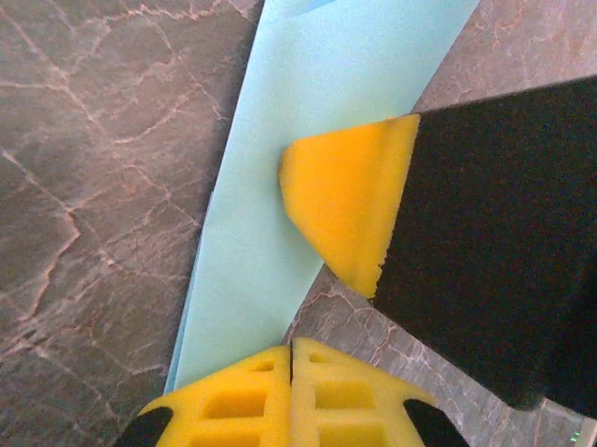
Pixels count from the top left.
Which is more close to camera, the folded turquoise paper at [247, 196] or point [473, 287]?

Point [473, 287]

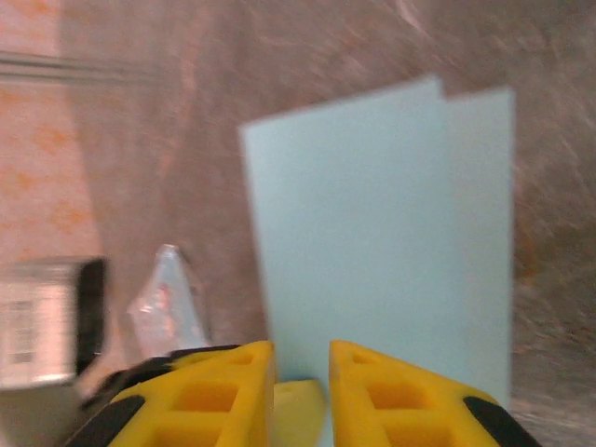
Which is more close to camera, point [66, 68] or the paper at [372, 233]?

The paper at [372, 233]

